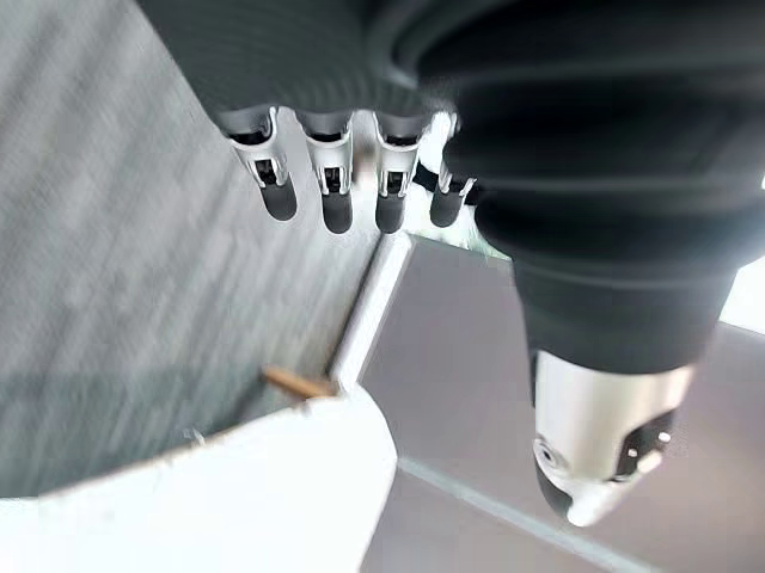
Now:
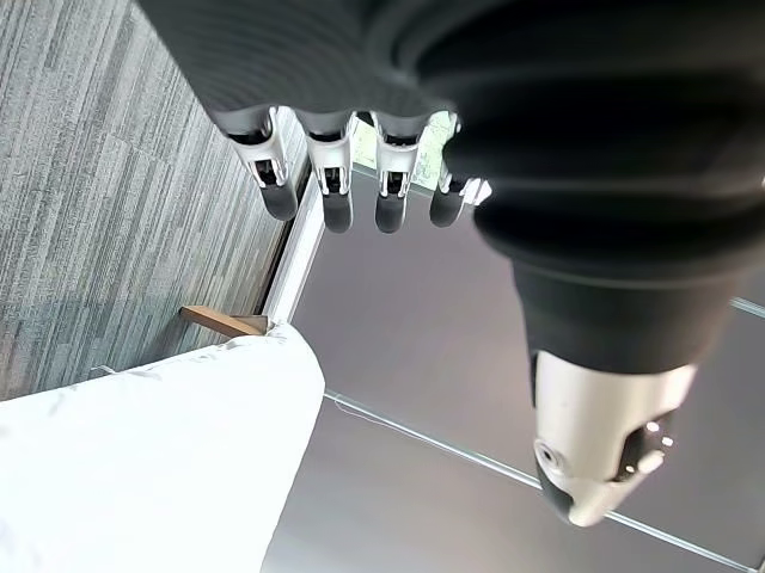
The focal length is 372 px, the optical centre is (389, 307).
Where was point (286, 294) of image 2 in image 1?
[352, 353]
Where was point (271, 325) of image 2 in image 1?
[341, 385]
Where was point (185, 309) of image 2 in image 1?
[264, 369]
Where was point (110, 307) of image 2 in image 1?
[201, 372]
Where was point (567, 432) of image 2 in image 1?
on the gripper
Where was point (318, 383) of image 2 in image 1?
[388, 448]
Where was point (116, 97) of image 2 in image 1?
[219, 191]
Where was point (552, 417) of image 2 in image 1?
on the gripper
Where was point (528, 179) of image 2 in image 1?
on the gripper
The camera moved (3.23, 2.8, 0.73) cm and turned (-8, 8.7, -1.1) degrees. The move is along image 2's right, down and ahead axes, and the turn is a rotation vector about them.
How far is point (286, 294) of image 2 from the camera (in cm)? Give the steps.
In image 1: (352, 353)
Lens distortion: small
Corrected for the turn = (352, 353) rotated by (8, -8.7, 1.1) degrees = (294, 300)
Shift in x = 294 - 286 = 8 px, too small to triangulate
Depth ≈ 171.6 cm
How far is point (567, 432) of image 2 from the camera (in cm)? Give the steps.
In image 1: it moves with the camera, so can't triangulate
Depth ≈ 11.0 cm
